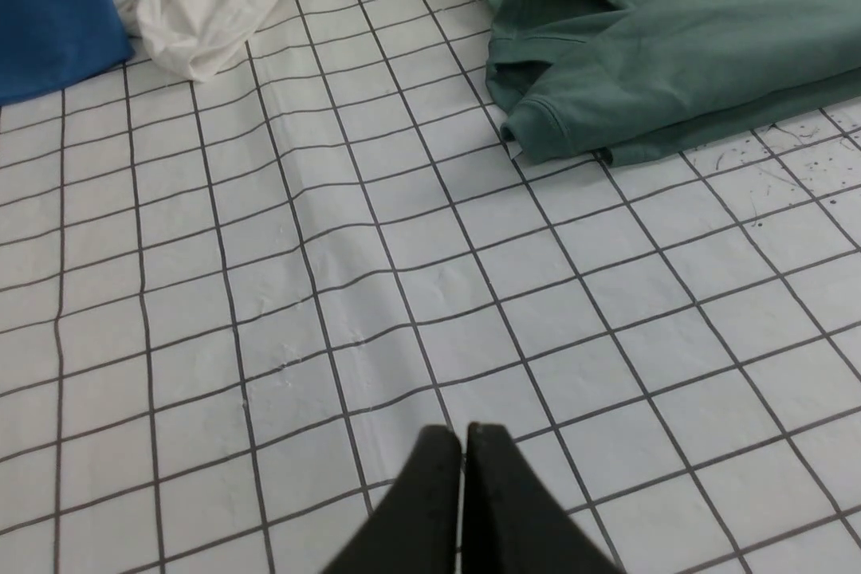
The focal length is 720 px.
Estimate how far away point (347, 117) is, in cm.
49.3
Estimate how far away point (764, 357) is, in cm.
35.3
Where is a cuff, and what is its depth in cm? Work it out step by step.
Position in the image: (533, 126)
Edge pixels: (512, 110), (566, 156)
Size in the image = sqrt((566 - 512)**2 + (156 - 110)**2) = 71 px
True size ~ 4.2 cm
Distance from the camera = focal length * true size / size in the image = 720 * 4.2 / 71 = 42.6 cm
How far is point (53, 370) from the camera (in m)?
0.39
